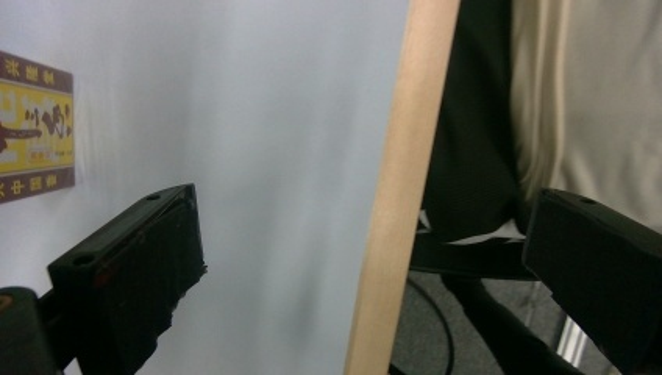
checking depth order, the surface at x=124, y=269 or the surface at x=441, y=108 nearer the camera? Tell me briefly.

It's the surface at x=124, y=269.

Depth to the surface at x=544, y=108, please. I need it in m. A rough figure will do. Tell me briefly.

I'd say 0.22 meters.

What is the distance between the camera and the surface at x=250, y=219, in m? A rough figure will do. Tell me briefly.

The camera is 0.20 meters from the surface at x=250, y=219.

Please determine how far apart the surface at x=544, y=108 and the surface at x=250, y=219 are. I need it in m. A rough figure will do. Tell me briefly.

Roughly 0.20 meters.

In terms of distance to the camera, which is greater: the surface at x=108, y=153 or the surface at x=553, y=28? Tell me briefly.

The surface at x=553, y=28, it's more distant.

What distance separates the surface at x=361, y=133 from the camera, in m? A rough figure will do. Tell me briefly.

I'd say 0.20 meters.

